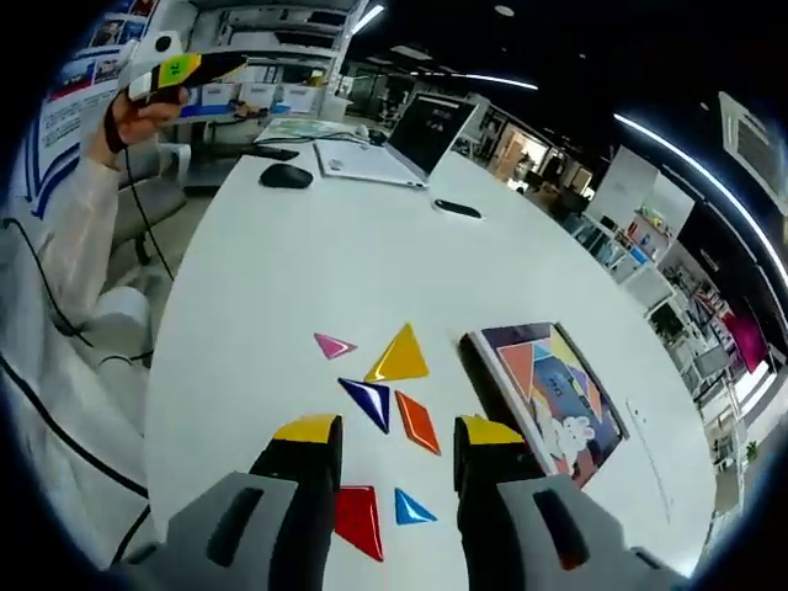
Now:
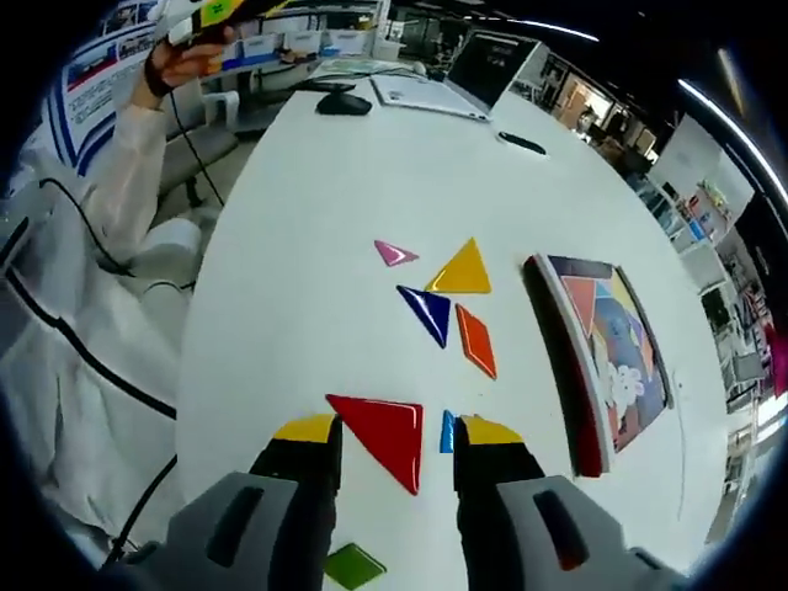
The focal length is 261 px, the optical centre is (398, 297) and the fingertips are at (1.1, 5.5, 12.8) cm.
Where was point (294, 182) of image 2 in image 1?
[237, 268]
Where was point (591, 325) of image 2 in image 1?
[531, 389]
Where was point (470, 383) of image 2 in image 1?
[417, 461]
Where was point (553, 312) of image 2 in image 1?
[491, 385]
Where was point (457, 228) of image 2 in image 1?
[393, 313]
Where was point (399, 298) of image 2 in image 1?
[341, 390]
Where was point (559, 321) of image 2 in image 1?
[497, 394]
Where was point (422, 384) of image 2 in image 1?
[371, 468]
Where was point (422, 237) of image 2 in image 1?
[359, 325]
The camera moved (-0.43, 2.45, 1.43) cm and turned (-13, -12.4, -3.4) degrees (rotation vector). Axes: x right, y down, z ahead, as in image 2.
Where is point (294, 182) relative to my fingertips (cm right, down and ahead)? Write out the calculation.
Match in image 1: (237, 268)
Lens distortion: too large to triangulate
Estimated depth ≈ 24.2 cm
Right of the camera ≈ -11.0 cm
Down from the camera ≈ -12.1 cm
From the fingertips = (right, down, depth) - fingertips = (-11.0, -12.1, 24.2) - (1.1, 5.5, 12.8) = (-12.1, -17.6, 11.4) cm
Between the fingers? no
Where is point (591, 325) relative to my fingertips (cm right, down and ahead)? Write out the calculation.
Match in image 1: (531, 389)
Lens distortion: too large to triangulate
Estimated depth ≈ 18.5 cm
Right of the camera ≈ 17.2 cm
Down from the camera ≈ 2.5 cm
From the fingertips = (right, down, depth) - fingertips = (17.2, 2.5, 18.5) - (1.1, 5.5, 12.8) = (16.1, -3.0, 5.7) cm
Between the fingers? no
